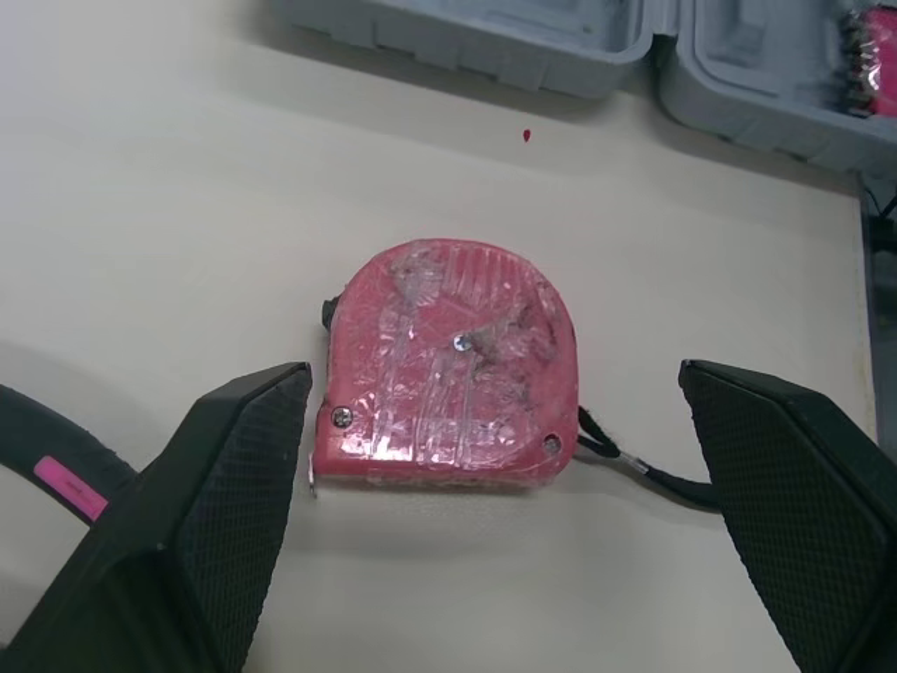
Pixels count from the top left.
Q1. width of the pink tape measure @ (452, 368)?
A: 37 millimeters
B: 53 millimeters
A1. B: 53 millimeters

